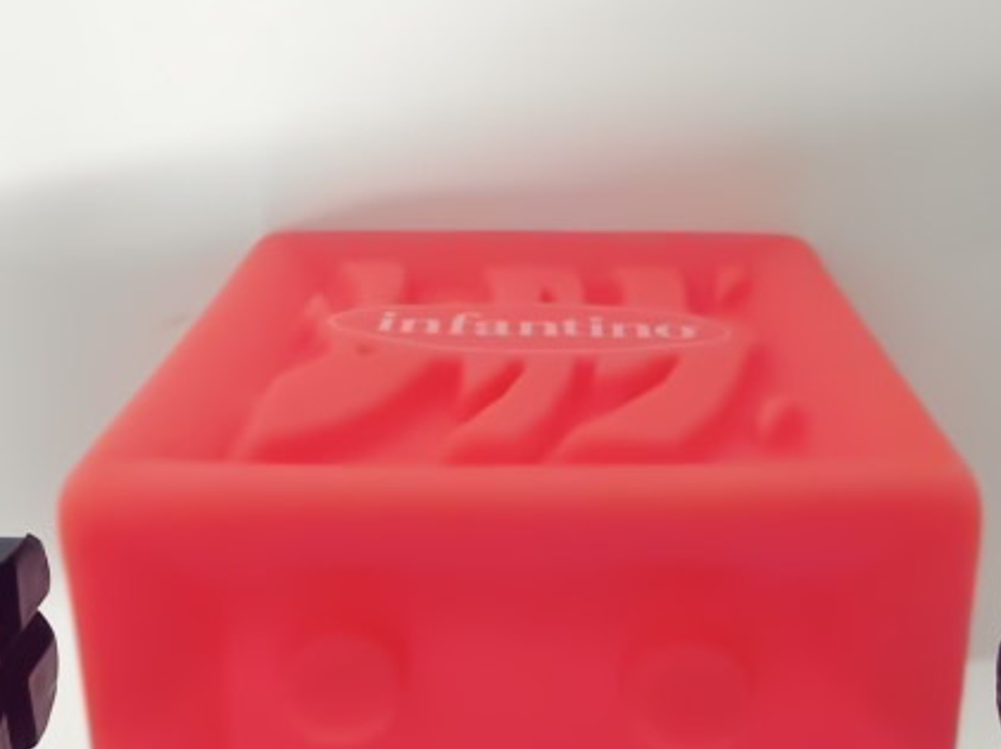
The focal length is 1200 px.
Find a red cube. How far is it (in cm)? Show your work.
Pixel: (471, 529)
Edge pixels: (65, 529), (976, 529)
Apparent size = 976 - 65 = 911 px
True size ≈ 5.3 cm
Depth = focal length * true size / apparent size = 1200 * 5.3 / 911 = 7.0 cm
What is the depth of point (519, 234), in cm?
11.6
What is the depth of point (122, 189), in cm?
11.7
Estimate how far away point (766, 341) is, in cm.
9.3
